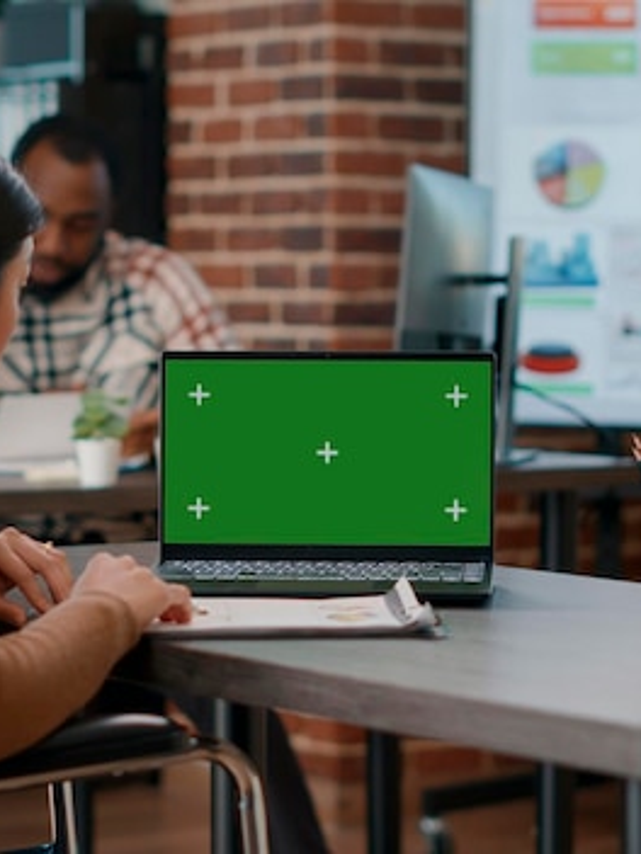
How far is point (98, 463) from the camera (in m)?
4.06
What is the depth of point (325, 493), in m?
2.69
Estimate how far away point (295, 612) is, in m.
2.37
